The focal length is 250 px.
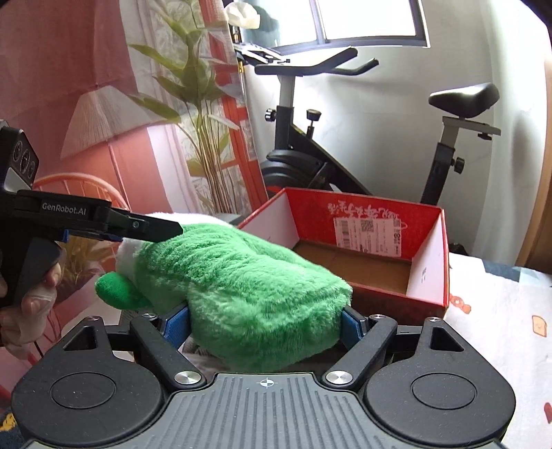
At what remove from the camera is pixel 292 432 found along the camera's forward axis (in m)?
0.04

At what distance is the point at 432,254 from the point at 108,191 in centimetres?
62.5

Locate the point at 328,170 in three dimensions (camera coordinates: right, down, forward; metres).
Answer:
(0.237, -0.259, 0.893)

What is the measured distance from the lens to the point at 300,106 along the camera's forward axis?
1.09 metres

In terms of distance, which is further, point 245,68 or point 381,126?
point 245,68

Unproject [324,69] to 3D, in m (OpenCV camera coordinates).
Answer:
(0.152, -0.430, 0.530)

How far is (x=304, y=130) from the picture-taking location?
101.9 cm

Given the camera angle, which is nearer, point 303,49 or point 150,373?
point 150,373

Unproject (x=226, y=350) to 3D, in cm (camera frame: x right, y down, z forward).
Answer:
(-1.6, 4.8, 10.7)

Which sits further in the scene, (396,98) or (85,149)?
(396,98)

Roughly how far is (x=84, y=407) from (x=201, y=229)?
0.11 meters

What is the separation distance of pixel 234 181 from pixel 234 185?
13mm

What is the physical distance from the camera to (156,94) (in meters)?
0.53

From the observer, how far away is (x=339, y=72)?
84.8 cm

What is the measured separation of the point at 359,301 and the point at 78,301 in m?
0.56

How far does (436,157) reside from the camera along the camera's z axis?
648 mm

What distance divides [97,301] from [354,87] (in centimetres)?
118.1

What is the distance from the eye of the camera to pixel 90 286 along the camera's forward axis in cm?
49.1

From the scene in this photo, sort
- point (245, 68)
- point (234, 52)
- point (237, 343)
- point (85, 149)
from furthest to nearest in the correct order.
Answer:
point (245, 68)
point (234, 52)
point (85, 149)
point (237, 343)

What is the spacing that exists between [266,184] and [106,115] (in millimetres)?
727

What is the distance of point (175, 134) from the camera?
611mm

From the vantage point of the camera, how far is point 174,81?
1.823 feet

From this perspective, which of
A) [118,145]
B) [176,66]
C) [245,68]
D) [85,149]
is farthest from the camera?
[245,68]
